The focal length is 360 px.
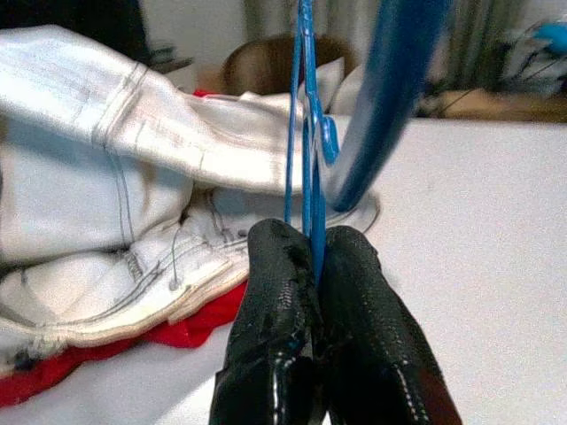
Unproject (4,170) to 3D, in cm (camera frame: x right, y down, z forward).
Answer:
(-18.2, -2.5, 23.2)

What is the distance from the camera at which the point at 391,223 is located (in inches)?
14.92

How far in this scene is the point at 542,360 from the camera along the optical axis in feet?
0.759

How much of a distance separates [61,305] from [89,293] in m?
0.018

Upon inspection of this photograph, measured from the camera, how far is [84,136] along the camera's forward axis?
219 millimetres

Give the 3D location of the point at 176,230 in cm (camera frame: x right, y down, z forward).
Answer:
(-8.3, 1.8, 27.9)

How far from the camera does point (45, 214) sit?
9.60 inches

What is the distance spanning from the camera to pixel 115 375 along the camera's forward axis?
0.239 meters

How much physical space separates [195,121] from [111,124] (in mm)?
60

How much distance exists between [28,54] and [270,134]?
16.3 cm

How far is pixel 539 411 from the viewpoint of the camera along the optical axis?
0.204m

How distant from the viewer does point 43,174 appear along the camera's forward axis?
0.240 metres

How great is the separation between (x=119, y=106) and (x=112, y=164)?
0.139ft

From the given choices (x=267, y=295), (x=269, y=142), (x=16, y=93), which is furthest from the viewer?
(x=269, y=142)

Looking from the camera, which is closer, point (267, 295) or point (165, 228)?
point (267, 295)

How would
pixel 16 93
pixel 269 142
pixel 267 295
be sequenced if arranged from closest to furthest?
pixel 267 295
pixel 16 93
pixel 269 142

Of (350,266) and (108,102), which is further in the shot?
(108,102)

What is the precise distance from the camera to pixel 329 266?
78 mm

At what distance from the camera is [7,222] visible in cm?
23.6

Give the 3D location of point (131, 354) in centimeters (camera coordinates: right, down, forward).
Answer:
(-10.7, 10.4, 25.2)

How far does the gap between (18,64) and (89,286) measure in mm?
143

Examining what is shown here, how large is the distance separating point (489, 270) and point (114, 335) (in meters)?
0.296
